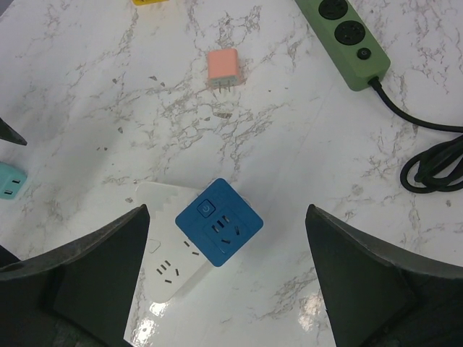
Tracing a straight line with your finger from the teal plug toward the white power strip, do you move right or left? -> right
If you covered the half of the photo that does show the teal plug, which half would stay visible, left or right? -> right
